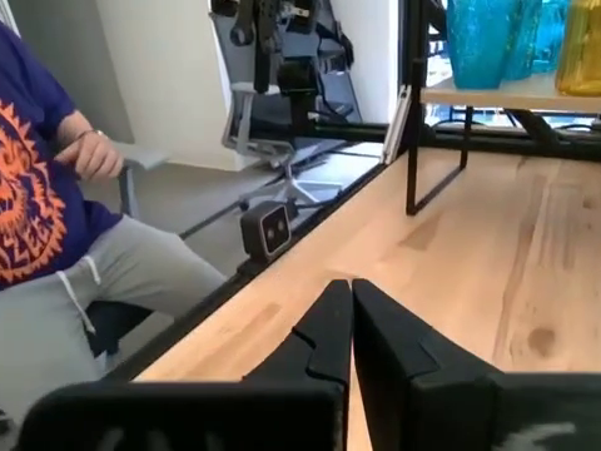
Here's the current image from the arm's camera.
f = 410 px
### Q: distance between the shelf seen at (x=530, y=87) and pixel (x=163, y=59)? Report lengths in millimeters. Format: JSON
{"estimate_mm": 2845}

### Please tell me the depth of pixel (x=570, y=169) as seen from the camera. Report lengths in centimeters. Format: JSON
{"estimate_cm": 58.3}

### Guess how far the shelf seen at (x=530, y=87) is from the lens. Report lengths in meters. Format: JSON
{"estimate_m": 0.409}

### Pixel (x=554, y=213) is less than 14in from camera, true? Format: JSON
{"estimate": false}

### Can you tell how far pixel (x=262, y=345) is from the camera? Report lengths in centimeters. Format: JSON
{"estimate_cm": 32.1}

